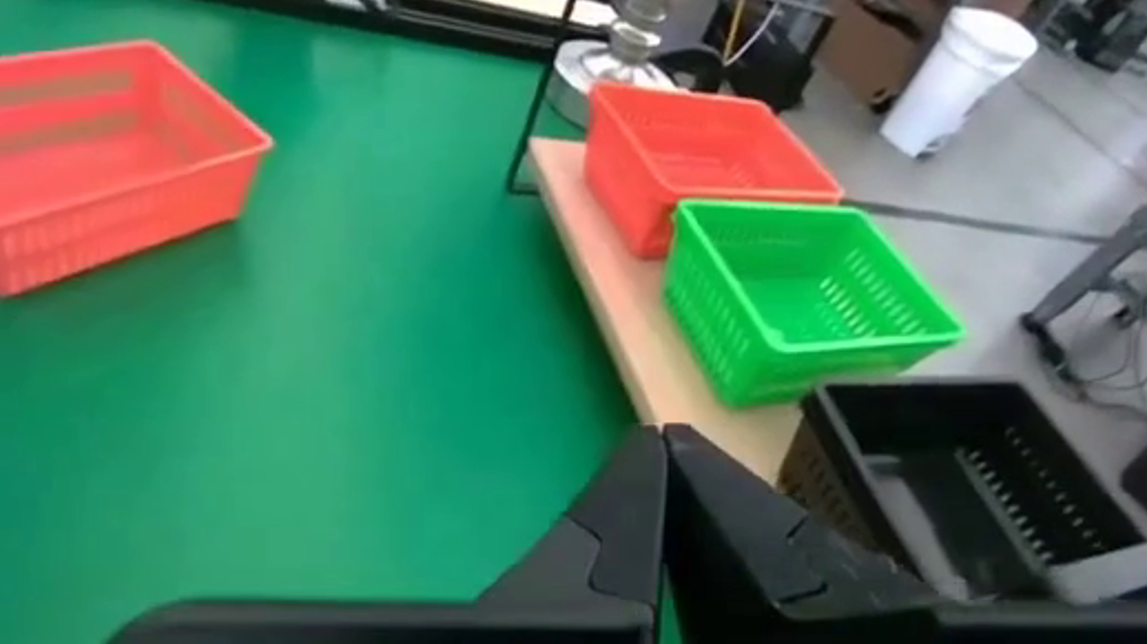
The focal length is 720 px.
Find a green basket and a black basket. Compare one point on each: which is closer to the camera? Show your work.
Green basket: at (802, 304), depth ≈ 46.7 cm
Black basket: at (935, 468), depth ≈ 39.2 cm
Comparison: 39.2 < 46.7
Closer to the camera: black basket
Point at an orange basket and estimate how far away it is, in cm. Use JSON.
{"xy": [69, 156], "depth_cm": 40.5}
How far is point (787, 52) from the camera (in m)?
2.800
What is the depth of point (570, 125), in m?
0.621
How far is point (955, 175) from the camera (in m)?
3.109
